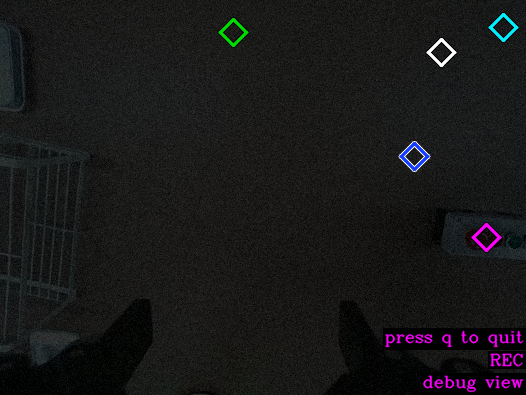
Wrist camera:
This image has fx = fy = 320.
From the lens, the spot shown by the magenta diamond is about 53.5 cm away.
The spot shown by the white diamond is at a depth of 55.8 cm.
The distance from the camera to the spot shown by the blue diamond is 59.8 cm.
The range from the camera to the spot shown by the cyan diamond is 54.7 cm.
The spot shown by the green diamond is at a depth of 56.3 cm.
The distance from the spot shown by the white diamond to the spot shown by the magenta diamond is 33.1 cm.
